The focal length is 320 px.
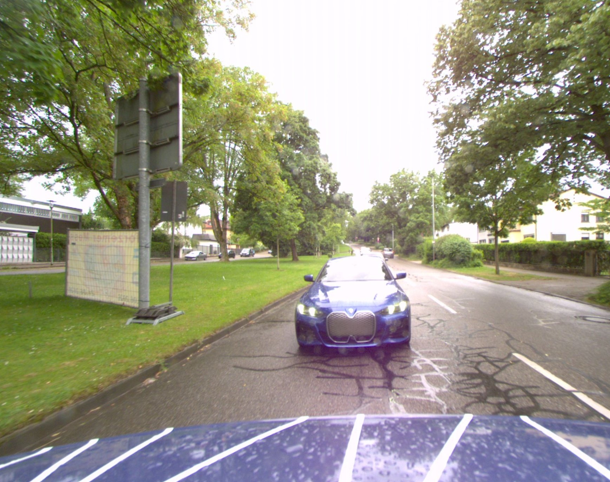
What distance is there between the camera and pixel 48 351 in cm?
562

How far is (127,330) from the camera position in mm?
6727

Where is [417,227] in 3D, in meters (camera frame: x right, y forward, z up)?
(15.57, 41.14, 1.88)

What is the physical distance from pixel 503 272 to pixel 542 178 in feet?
31.5

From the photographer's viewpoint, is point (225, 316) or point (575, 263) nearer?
point (225, 316)

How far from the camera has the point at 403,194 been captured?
1824 inches

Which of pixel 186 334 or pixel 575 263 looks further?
pixel 575 263

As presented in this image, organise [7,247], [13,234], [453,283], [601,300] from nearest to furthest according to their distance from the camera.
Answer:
[601,300] < [453,283] < [7,247] < [13,234]

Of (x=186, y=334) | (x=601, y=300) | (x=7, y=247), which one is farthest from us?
(x=7, y=247)

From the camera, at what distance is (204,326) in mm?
7143

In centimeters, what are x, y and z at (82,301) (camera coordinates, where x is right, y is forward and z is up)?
(-541, 916, -155)

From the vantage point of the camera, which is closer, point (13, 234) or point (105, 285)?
point (105, 285)

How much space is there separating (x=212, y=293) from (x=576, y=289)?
45.3ft

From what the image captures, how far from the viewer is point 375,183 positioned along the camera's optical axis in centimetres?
5152

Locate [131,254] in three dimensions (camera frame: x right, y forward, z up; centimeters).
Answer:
(-372, 797, -33)

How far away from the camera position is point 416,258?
40.5 metres

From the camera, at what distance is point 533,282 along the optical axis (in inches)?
540

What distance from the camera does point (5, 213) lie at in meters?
35.2

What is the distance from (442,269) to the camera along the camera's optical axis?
23.9m

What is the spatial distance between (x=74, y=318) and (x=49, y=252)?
96.6 feet

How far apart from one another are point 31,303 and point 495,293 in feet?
45.9

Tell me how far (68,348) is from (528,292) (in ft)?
44.4

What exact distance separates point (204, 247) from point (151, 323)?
2610 inches
